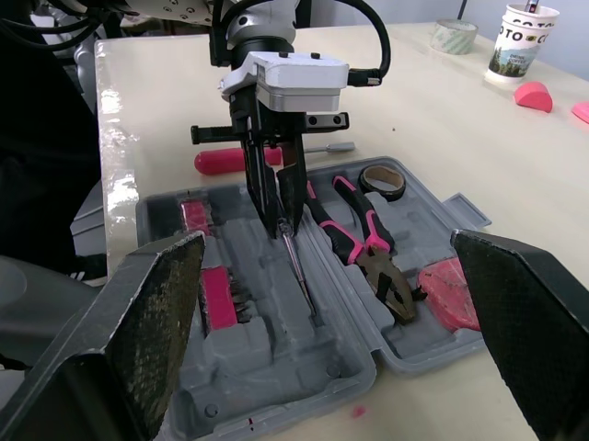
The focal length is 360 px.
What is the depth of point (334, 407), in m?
0.191
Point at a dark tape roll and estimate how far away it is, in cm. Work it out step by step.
Position in the image: (373, 174)
Edges: (360, 174), (404, 189)
Size in the image = √((404 - 360)² + (189 - 174)²) = 46 px
Actual size ≈ 4.1 cm
Distance from the camera = focal length × actual size / size in the image = 360 × 4.1 / 46 = 32.1 cm
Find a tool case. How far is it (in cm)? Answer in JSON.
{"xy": [271, 371], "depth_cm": 21.0}
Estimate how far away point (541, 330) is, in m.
0.065
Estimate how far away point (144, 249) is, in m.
0.076
